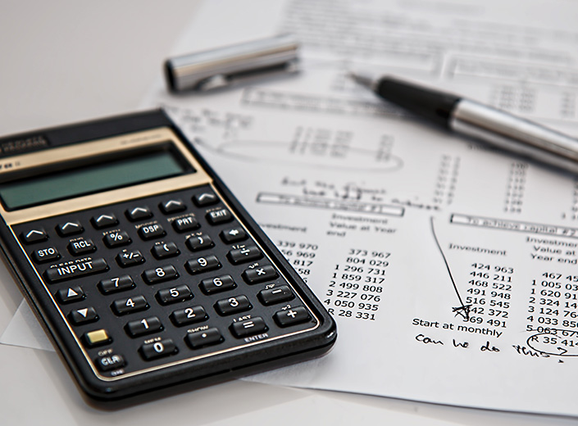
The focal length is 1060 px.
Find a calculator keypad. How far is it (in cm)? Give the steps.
Position in the image: (161, 281)
Edge pixels: (28, 254), (308, 308)
Span in pixels = √((308 − 28)² + (308 − 254)²) = 285 px
Real span ≈ 9.5 cm
Depth = focal length × real span / span in pixels = 1060 × 9.5 / 285 = 35.3 cm
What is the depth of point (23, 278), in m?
0.352
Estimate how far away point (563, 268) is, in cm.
38.6
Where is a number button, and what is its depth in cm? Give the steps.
Position in the image: (174, 295)
Edge pixels: (157, 297), (190, 292)
Span in pixels = √((190 − 157)² + (297 − 292)²) = 33 px
Real span ≈ 1.1 cm
Depth = focal length × real span / span in pixels = 1060 × 1.1 / 33 = 35.3 cm
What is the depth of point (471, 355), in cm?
35.1
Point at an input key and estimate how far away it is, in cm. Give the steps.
Position in the image: (75, 269)
Edge pixels: (44, 276), (106, 263)
Span in pixels = √((106 − 44)² + (276 − 263)²) = 63 px
Real span ≈ 2.1 cm
Depth = focal length × real span / span in pixels = 1060 × 2.1 / 63 = 35.3 cm
